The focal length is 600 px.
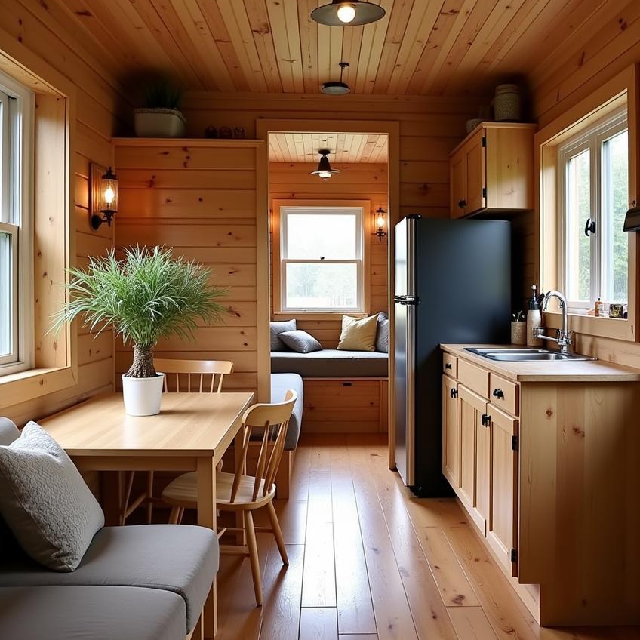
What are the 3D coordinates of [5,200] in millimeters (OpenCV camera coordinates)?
(-1383, -528, 2690)

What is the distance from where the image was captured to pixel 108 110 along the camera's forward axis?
11.9 ft

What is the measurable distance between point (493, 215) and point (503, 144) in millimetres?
476

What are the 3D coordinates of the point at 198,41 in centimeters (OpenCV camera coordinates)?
(-67, -152, 329)

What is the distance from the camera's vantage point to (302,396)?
16.3 ft

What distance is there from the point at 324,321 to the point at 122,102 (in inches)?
126

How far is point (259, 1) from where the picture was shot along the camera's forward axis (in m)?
2.83

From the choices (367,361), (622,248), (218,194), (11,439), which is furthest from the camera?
(367,361)

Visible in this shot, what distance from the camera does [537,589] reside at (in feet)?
7.75

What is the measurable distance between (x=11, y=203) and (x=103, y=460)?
1.29 metres

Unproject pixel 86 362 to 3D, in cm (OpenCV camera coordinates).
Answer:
(-125, 23, 329)

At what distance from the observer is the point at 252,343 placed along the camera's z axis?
392cm

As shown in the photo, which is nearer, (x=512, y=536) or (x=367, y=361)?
(x=512, y=536)

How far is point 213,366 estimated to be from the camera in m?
3.47

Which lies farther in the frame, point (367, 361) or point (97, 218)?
point (367, 361)

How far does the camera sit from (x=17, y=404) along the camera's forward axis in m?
2.55

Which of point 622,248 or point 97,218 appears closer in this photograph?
point 622,248

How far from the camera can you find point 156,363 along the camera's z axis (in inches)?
138

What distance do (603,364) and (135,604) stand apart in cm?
209

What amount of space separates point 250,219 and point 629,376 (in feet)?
7.99

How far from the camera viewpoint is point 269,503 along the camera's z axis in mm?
2702

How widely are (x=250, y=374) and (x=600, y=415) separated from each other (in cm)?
222

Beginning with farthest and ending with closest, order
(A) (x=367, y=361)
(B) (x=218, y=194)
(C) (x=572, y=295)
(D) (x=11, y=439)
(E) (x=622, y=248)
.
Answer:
(A) (x=367, y=361) → (B) (x=218, y=194) → (C) (x=572, y=295) → (E) (x=622, y=248) → (D) (x=11, y=439)
